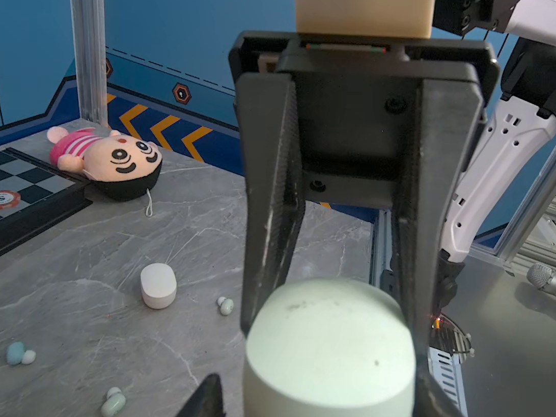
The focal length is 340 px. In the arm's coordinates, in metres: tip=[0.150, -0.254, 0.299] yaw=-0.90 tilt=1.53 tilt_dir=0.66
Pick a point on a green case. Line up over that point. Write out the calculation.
Green case: pixel (328, 372)
Spot straight below the gripper: (315, 393)
Error right in the image ≈ -0.004 m
Error up in the image ≈ -0.013 m (as if seen from straight overhead; perspective puts the point's pixel above the landing spot)
Image right, in the arm's axes = (cos(yaw), sin(yaw)) = (cos(-0.90), sin(-0.90)) = (0.622, -0.783)
Image up, in the arm's axes = (-sin(yaw), cos(yaw)) = (0.783, 0.622)
Move = error right · image right + error up · image up = -0.004 · (0.622, -0.783) + (-0.013) · (0.783, 0.622) = (-0.013, -0.005) m
Goal = tip + move = (0.150, -0.254) + (-0.013, -0.005) = (0.137, -0.259) m
Length of the move = √((-0.013)² + (-0.005)²) = 0.014 m
Lined up before moving (within 0.02 m)? 0.014 < 0.02, so yes
